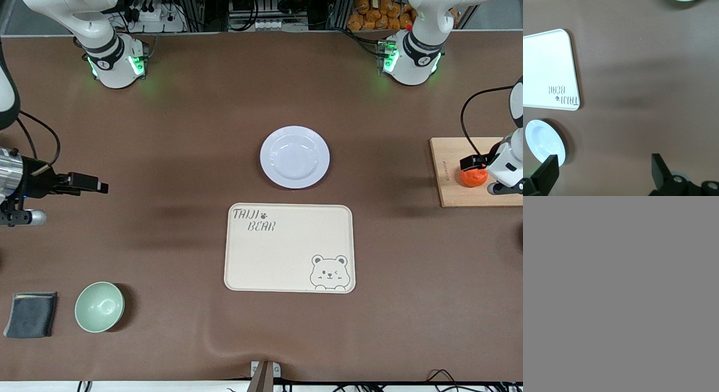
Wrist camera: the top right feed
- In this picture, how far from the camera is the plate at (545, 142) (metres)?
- 0.671 metres.
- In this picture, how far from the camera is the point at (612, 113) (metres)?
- 0.501 metres.
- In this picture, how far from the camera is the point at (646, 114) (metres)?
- 0.454 metres.
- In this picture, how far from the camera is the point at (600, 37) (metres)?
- 0.444 metres.
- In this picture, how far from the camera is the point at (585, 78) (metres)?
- 0.502 metres.
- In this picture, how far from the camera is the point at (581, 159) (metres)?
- 0.622 metres.
